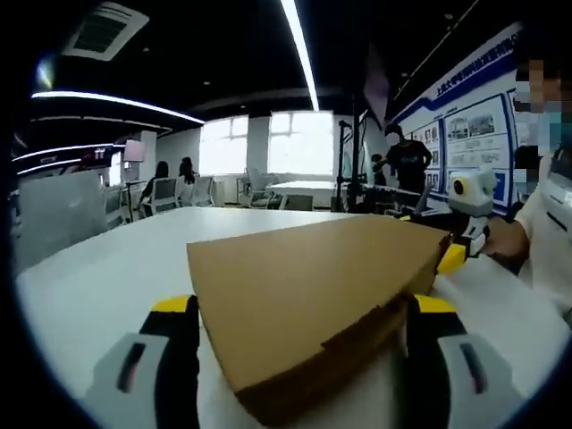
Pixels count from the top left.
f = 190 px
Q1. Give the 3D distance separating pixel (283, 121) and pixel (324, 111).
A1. 1.14 m.

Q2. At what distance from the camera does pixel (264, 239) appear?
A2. 0.18 m.

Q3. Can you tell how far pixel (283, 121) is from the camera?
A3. 4.60 m.

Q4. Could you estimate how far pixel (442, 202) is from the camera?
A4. 2.13 m.

